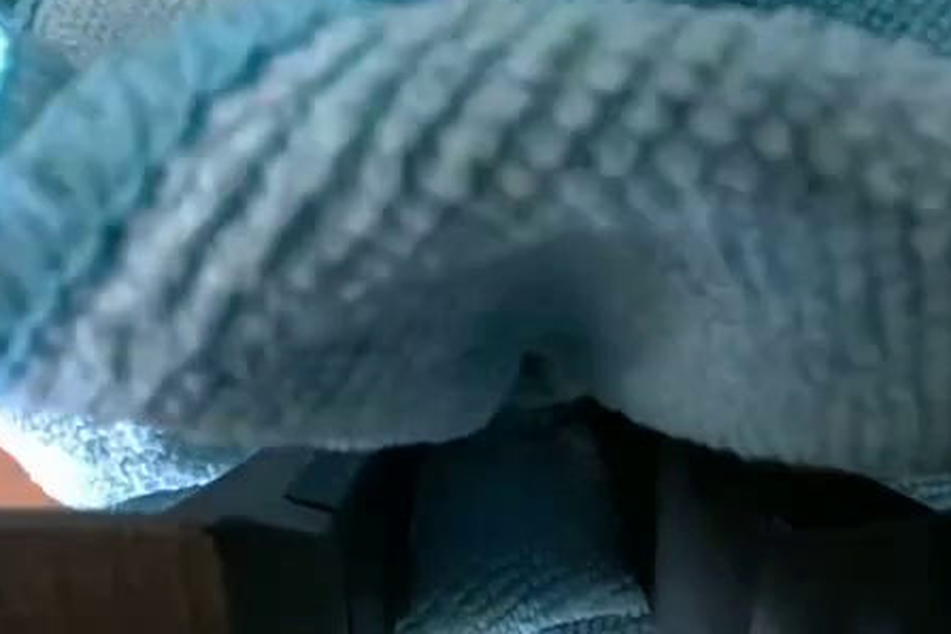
Query: Can you tell me how I should move the hand, sideways, vertically and forward or back, to get to the teal fuzzy microfiber towel at pixel (579, 252)? In millimeters, please. Answer in a sentence.
Result: I'd say 0 millimetres right, 36 millimetres up and 43 millimetres back.
